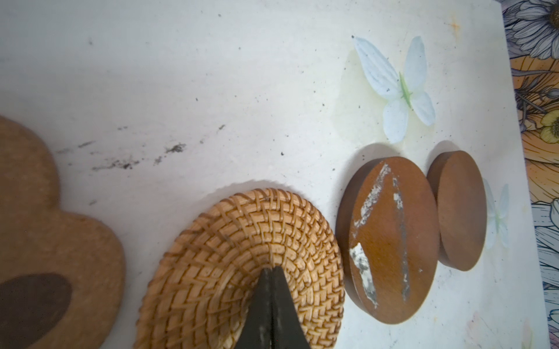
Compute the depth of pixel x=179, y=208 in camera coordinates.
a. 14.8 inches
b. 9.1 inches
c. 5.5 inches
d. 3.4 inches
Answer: d
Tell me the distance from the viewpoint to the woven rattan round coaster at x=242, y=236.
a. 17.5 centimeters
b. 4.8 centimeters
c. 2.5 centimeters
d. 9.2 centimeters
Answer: d
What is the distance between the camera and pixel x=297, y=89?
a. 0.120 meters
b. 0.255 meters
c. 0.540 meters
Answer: a
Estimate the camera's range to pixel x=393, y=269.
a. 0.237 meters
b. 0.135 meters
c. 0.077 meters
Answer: b
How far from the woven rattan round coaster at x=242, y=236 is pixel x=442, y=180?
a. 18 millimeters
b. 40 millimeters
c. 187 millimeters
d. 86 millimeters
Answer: c
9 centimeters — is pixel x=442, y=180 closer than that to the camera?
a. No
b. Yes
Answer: a
